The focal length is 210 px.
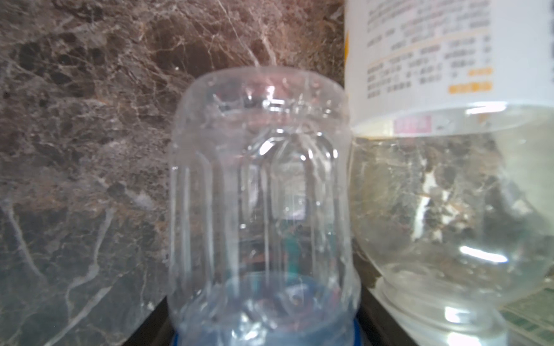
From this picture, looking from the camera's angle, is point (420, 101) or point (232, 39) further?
point (232, 39)

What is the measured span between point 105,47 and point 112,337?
13.3 centimetres

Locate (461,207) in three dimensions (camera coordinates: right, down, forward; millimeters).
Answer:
(108, 19, 133)

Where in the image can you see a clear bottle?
(262, 191)

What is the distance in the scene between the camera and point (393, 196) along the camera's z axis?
0.13 m

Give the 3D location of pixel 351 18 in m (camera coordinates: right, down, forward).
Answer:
(0.031, -0.060, 0.087)

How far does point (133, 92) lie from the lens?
0.10 m

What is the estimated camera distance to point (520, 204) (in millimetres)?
139

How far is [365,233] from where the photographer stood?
12.3 centimetres

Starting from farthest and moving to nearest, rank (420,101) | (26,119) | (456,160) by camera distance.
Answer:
(456,160), (26,119), (420,101)

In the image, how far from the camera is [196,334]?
0.07 meters

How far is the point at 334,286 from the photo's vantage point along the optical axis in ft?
0.32

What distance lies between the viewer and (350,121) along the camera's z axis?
0.09 m

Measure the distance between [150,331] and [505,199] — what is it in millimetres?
193

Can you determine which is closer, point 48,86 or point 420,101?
point 420,101

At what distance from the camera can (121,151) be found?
0.336 feet

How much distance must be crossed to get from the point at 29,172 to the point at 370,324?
15.5 cm

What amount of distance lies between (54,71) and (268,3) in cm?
11.5
